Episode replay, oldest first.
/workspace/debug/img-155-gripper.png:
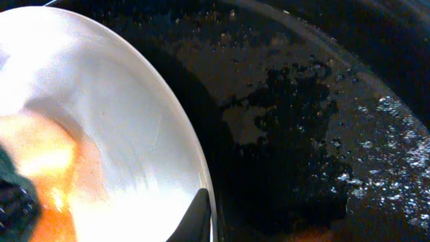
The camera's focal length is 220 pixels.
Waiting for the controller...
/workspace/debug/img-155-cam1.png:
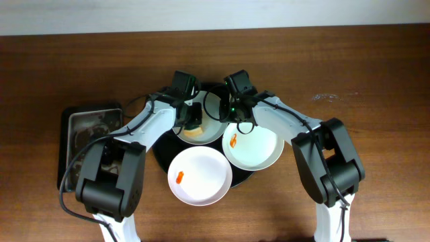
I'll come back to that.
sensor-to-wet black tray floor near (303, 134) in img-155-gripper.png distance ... 90 mm
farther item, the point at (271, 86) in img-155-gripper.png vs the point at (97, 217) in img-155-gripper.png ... the point at (97, 217) in img-155-gripper.png
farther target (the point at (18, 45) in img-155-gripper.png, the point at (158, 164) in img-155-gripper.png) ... the point at (18, 45) in img-155-gripper.png
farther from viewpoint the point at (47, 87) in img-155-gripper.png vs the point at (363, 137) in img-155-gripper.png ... the point at (47, 87) in img-155-gripper.png
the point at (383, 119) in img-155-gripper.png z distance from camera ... 81 mm
